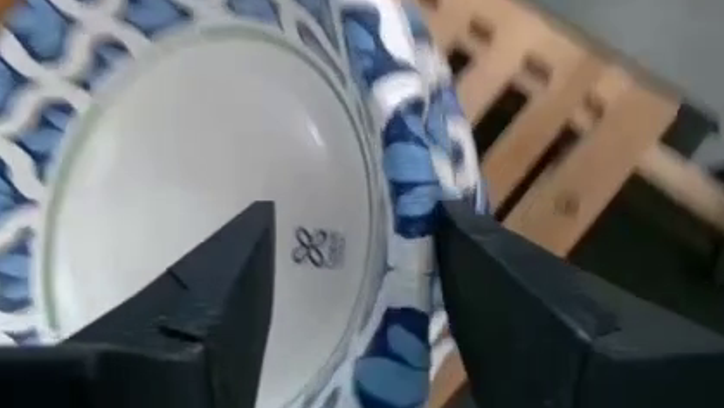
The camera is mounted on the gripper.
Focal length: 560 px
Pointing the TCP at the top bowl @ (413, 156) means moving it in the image up.
